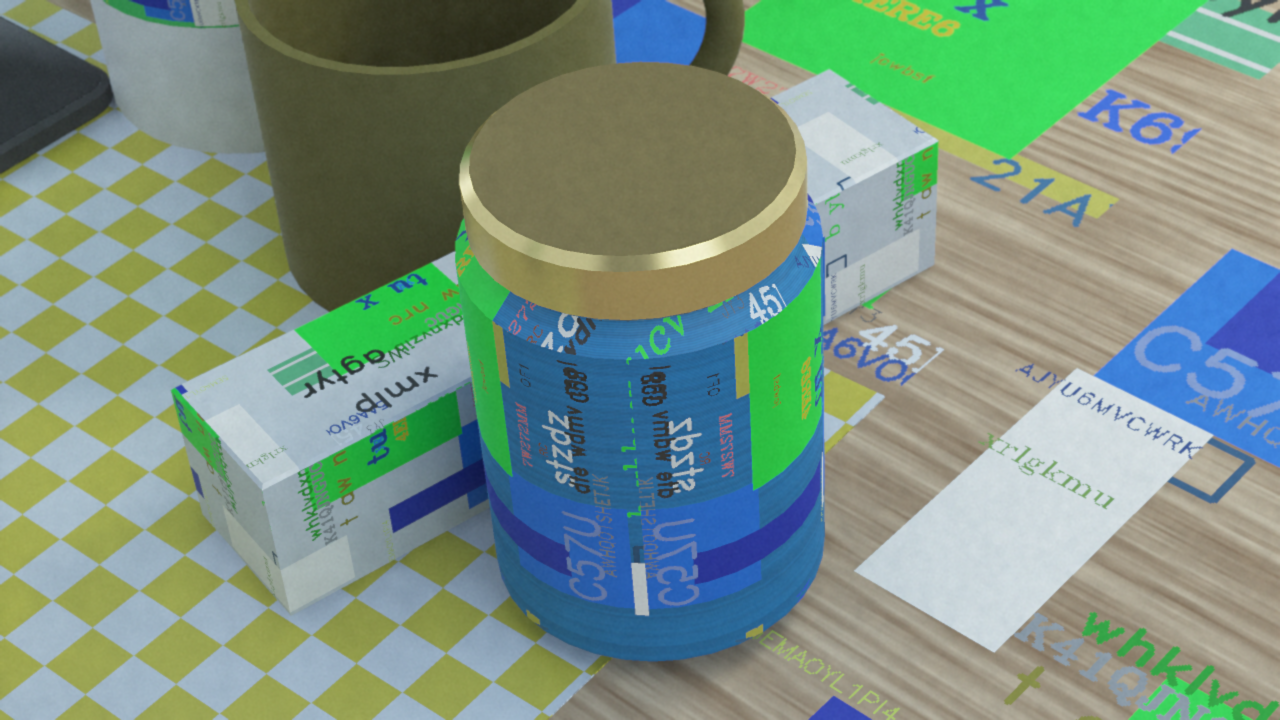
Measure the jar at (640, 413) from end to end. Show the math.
Physical size ≈ 12.0 cm
Edge pixels: (636, 62), (644, 660)
Size in pixels = √((644 - 636)² + (660 - 62)²) = 598 px
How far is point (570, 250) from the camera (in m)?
0.404
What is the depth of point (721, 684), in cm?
46.8
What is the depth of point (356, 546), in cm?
48.8
